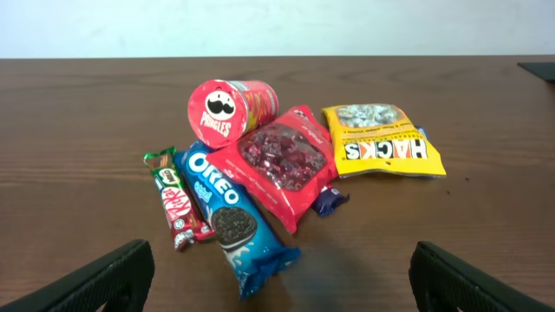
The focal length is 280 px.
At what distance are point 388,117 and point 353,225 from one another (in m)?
0.148

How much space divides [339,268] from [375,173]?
0.432 ft

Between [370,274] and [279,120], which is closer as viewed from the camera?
[370,274]

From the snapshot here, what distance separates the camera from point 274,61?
0.569 meters

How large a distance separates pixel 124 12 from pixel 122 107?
224 millimetres

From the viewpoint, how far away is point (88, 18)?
0.528 m

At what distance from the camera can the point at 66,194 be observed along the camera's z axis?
0.298 m

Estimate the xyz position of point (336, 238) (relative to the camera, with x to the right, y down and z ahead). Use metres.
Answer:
(0.054, 0.078, 0.266)

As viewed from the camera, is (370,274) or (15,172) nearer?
(370,274)

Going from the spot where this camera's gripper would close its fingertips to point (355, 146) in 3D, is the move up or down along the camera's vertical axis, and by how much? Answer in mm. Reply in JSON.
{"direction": "up", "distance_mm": 44}

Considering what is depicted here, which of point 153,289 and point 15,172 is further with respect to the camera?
point 15,172

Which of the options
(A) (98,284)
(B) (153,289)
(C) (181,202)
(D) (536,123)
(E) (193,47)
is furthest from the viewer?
(E) (193,47)

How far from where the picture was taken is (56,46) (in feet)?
1.820

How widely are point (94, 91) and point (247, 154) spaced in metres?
0.356

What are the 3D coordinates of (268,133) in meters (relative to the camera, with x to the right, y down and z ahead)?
(-0.012, -0.024, 0.295)

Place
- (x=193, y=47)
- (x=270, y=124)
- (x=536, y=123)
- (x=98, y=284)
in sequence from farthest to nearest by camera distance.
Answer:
(x=193, y=47) > (x=536, y=123) > (x=270, y=124) > (x=98, y=284)

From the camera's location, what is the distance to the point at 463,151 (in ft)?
1.207

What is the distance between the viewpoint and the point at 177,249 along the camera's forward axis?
24.3 centimetres

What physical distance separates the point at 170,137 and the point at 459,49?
2.077 feet

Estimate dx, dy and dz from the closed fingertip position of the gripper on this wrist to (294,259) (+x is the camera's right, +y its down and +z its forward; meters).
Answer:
(0.013, 0.052, 0.139)

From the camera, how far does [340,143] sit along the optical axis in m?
0.307

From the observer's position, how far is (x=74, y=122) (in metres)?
0.396

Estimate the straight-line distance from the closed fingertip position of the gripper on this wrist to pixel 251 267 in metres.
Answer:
0.125

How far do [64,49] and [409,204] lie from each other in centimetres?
68.1

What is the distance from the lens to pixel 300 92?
18.74 inches

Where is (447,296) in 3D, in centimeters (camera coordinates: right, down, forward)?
(4.6, 3.8, 7.6)

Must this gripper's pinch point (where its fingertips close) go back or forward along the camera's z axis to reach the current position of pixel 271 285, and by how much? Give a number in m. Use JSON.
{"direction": "forward", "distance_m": 0.136}
